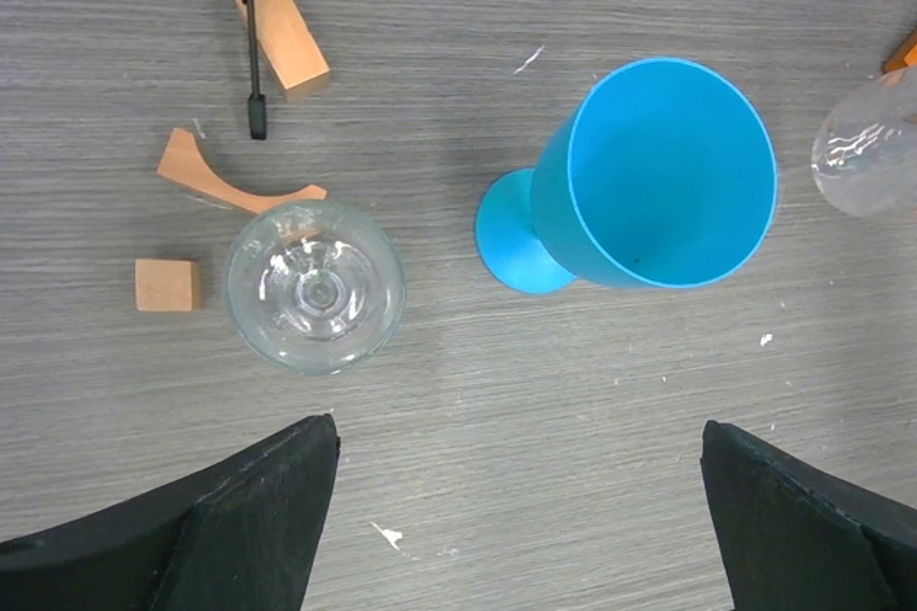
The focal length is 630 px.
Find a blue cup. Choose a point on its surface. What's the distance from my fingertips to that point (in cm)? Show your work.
Where the fingertips would meet: pixel (514, 428), depth ≈ 14.9 cm
Blue cup: pixel (642, 204), depth ≈ 30.7 cm
Forward = object depth - fingertip depth = 30.7 - 14.9 = 15.8 cm
Right of the fingertips ≈ 5.9 cm
Down from the fingertips ≈ -9.0 cm
Distance = √(forward² + right² + down²) = √(15.8² + 5.9² + (-9.0)²) = 19.1 cm
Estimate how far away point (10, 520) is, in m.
0.312
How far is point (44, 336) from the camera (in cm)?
31.1
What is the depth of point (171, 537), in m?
0.080
